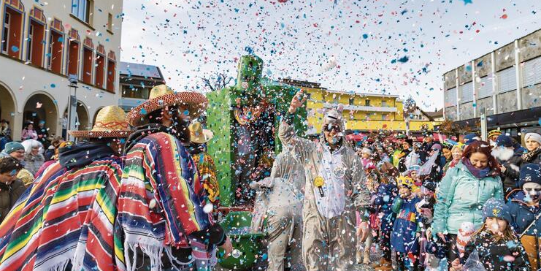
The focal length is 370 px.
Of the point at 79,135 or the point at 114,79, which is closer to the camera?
the point at 79,135

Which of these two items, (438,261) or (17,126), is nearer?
(438,261)

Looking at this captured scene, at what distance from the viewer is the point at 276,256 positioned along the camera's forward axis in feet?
17.0

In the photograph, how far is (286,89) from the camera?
7.09 meters

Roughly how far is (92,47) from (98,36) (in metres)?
0.93

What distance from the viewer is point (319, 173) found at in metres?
3.91

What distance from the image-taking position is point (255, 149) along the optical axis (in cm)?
720

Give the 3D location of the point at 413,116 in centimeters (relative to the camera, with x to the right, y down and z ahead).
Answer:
(1065, -140, 2643)

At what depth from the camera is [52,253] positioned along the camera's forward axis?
2256 millimetres

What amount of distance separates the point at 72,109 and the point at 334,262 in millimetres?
13928

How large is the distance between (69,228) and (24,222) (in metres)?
0.32

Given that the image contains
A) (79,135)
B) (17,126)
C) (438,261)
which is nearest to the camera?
(79,135)

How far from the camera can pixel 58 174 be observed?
244 cm

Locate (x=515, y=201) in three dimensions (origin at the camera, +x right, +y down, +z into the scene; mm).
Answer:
(2501, 681, 3531)

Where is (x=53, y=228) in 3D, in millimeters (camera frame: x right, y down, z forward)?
(-1197, 520, 2272)

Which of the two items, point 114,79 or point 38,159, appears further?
point 114,79

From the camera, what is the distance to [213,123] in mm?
7176

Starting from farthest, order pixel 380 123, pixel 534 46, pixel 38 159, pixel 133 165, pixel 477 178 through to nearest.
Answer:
pixel 380 123 > pixel 534 46 > pixel 38 159 > pixel 477 178 > pixel 133 165

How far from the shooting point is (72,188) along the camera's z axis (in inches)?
91.3

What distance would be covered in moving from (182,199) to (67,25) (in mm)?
18582

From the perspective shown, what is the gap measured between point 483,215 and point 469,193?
0.25 meters

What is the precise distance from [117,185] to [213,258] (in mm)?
746

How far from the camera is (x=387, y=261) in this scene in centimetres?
581
